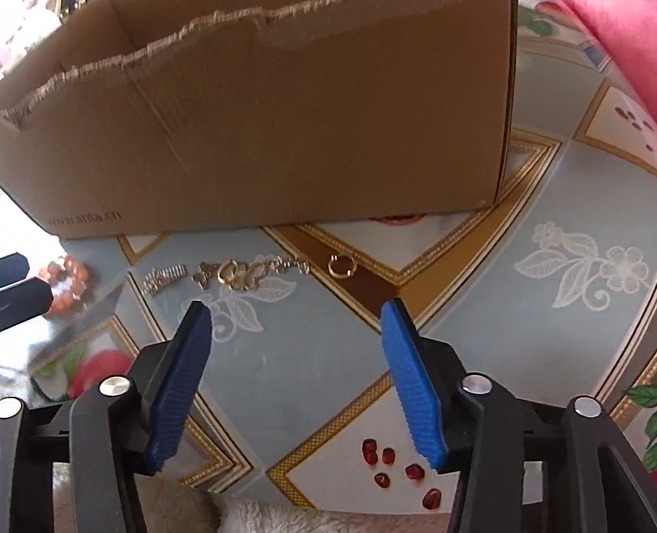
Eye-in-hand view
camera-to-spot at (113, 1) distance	0.265 meters
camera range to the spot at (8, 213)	0.279 meters
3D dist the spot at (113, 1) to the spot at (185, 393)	0.370 meters
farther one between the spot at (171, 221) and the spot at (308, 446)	the spot at (171, 221)
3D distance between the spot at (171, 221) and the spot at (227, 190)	0.049 meters
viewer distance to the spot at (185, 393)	0.091 meters
